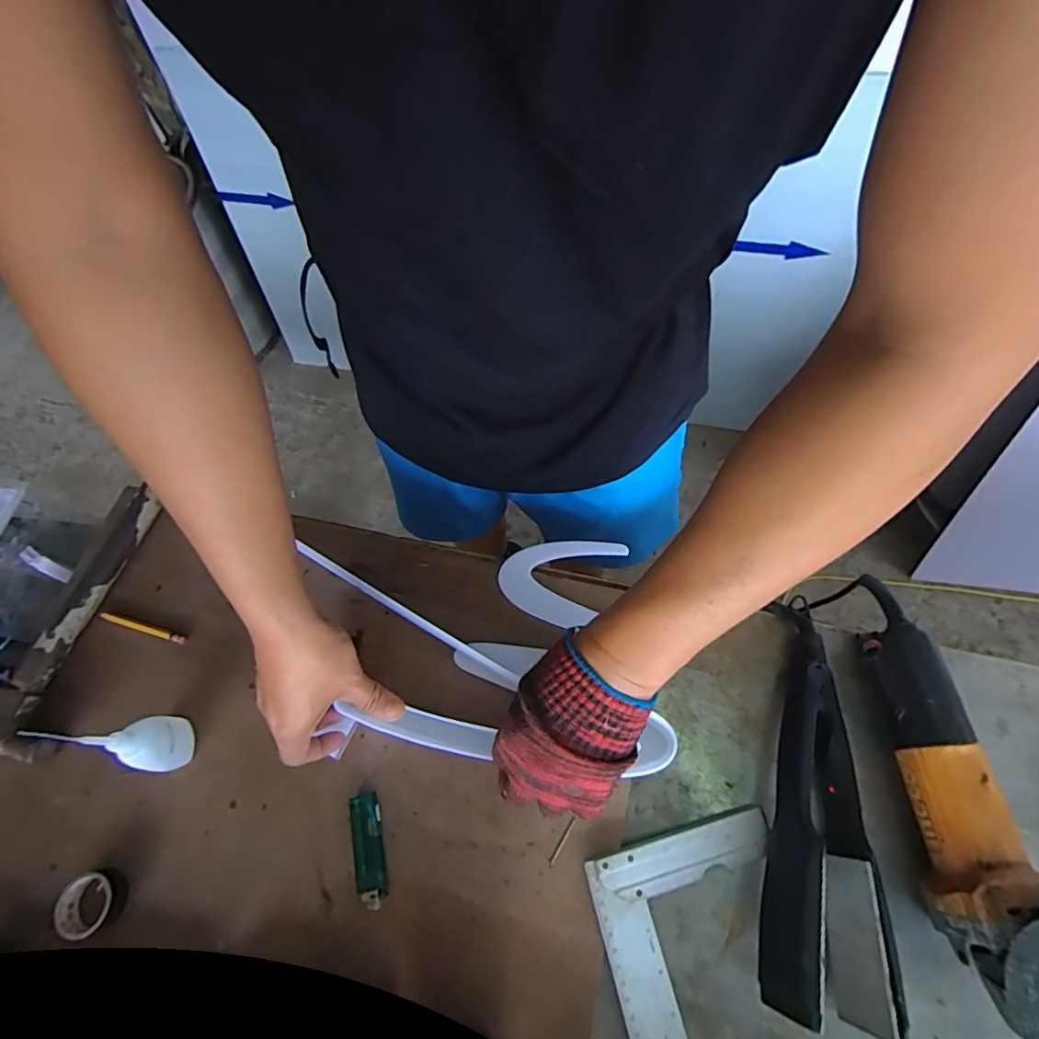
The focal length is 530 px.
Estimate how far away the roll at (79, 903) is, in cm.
42.6
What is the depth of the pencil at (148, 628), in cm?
52.9
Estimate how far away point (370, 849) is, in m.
0.427
